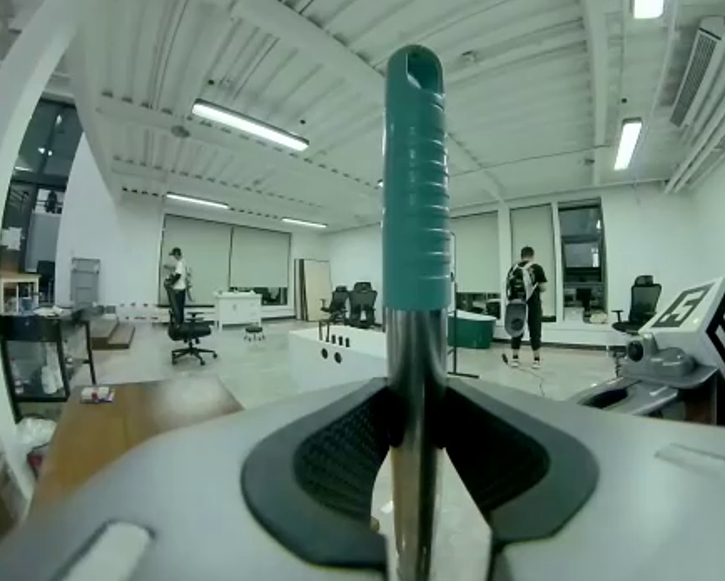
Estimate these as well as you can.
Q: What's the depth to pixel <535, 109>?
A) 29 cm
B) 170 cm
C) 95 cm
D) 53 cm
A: B)
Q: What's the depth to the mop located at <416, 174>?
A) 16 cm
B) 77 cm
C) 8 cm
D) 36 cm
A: C)
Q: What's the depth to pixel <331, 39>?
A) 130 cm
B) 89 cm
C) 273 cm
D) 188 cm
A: A)
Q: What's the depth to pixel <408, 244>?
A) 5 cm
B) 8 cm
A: B)
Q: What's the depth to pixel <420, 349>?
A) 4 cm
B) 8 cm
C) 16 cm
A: B)
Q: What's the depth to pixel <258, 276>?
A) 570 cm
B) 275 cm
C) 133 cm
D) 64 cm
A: A)
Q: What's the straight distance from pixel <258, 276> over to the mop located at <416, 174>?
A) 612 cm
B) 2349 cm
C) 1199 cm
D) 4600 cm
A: A)
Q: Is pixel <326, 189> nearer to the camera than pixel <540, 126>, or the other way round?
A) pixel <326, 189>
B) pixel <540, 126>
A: B)
